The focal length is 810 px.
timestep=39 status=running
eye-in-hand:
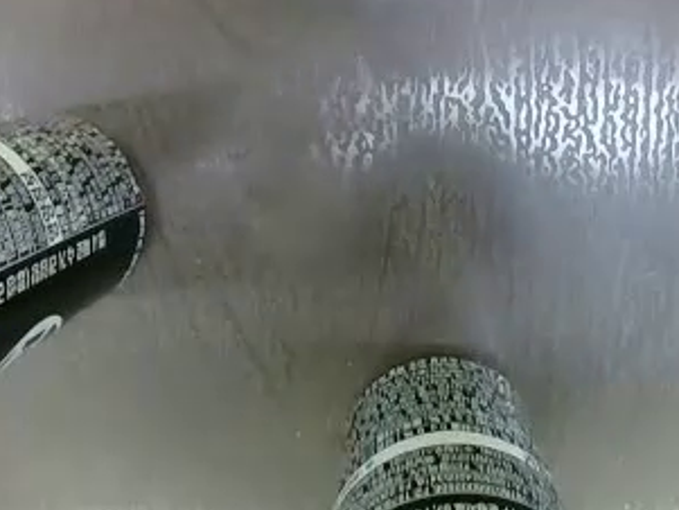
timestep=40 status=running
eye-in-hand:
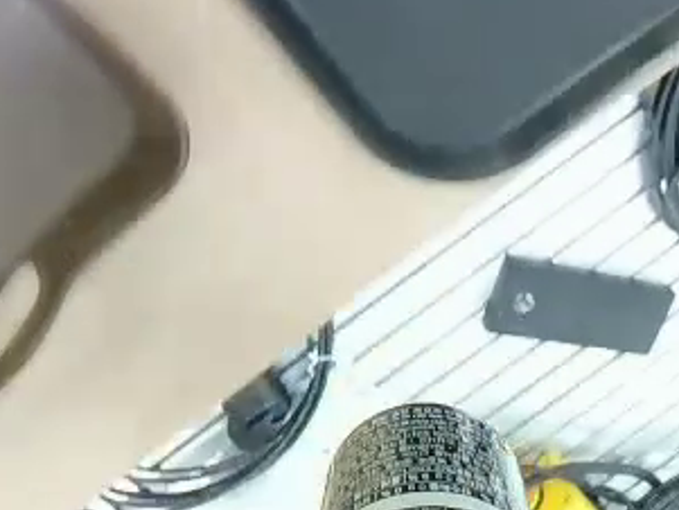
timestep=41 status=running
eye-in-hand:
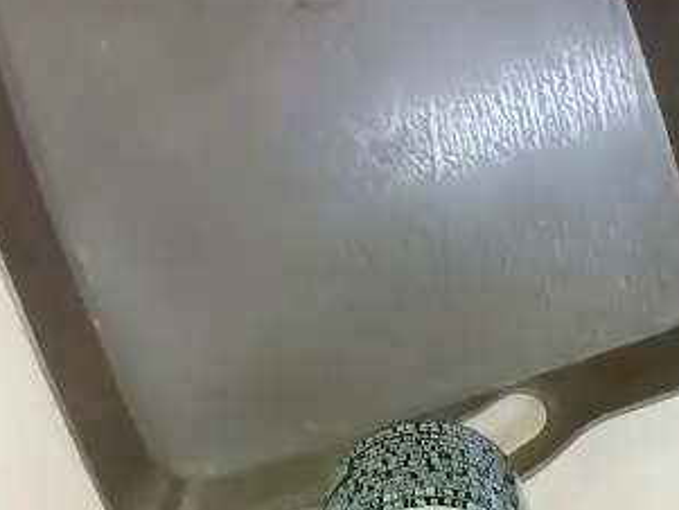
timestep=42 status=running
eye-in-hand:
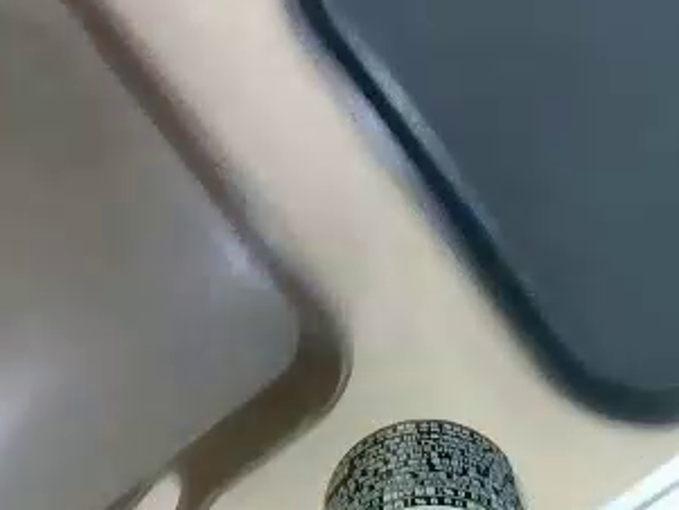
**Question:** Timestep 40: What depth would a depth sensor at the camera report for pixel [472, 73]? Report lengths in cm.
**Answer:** 36.5

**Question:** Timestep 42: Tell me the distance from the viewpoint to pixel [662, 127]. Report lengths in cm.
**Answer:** 30.2

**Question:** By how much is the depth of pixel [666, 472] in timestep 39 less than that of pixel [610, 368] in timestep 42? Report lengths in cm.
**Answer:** 9.5

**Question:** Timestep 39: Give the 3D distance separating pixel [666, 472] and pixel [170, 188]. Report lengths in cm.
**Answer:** 16.4

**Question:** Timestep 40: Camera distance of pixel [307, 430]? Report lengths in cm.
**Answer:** 59.1

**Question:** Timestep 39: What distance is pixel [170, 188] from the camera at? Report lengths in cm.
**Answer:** 21.5

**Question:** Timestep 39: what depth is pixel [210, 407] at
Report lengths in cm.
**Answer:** 22.9

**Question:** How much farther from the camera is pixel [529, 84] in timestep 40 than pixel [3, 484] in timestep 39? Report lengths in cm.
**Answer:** 13.0

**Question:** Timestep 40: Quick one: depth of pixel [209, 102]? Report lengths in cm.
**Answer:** 34.8

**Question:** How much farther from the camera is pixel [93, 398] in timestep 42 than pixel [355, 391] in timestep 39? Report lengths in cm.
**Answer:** 11.1

